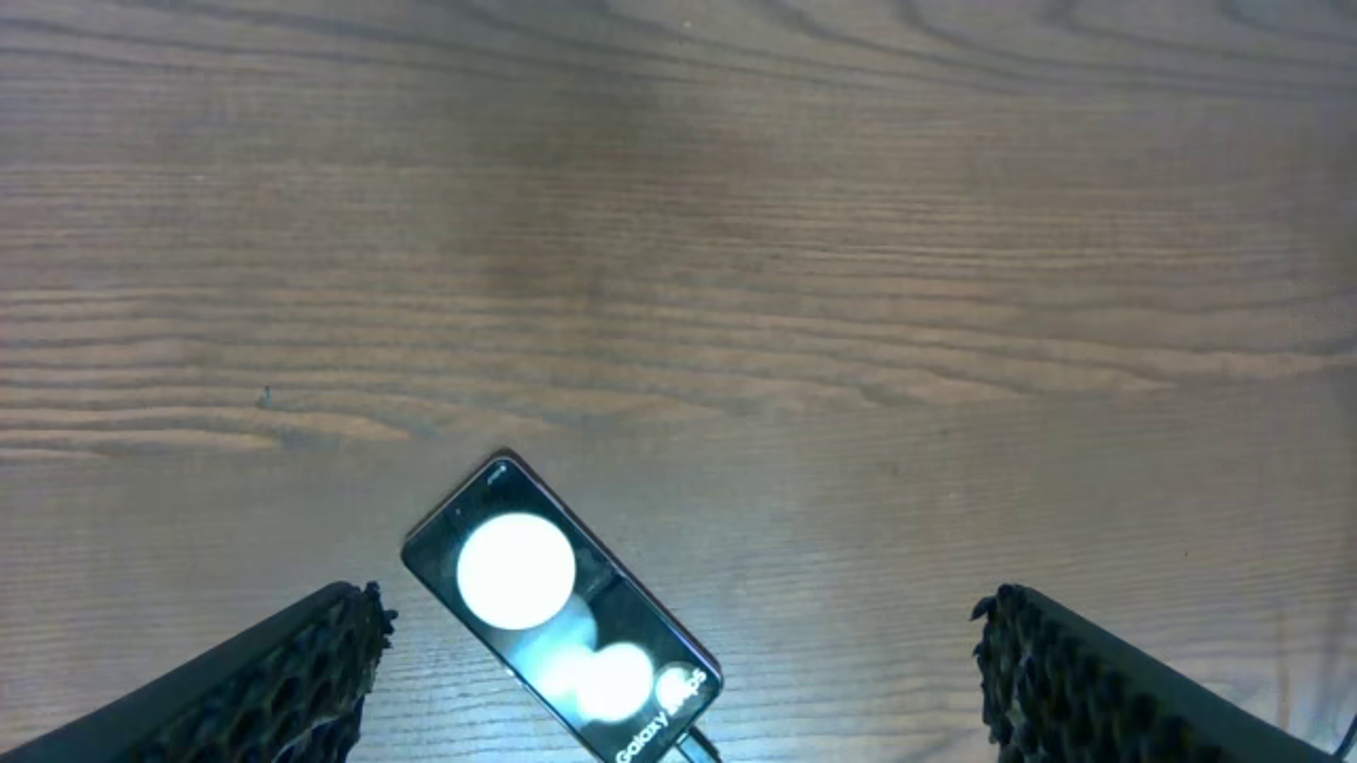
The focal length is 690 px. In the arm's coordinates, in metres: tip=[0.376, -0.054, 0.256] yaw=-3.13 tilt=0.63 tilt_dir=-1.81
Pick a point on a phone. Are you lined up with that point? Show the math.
Phone: pixel (501, 552)
Where the gripper would land if it went straight down: (585, 526)
Gap right in the image ≈ -0.040 m
Gap up in the image ≈ -0.014 m
Image right, in the arm's axes = (cos(yaw), sin(yaw)) = (cos(-3.13), sin(-3.13)) = (-1.000, -0.012)
Image up, in the arm's axes = (-sin(yaw), cos(yaw)) = (0.012, -1.000)
Move = gap right * image right + gap up * image up = -0.040 * (-1.000, -0.012) + (-0.014) * (0.012, -1.000) = (0.040, 0.014) m
Goal = tip + move = (0.376, -0.054) + (0.040, 0.014) = (0.416, -0.040) m
Length of the move = sqrt(0.040^2 + 0.014^2) = 0.042 m
Lined up (within 0.02 m)? 0.042 >= 0.02, so no
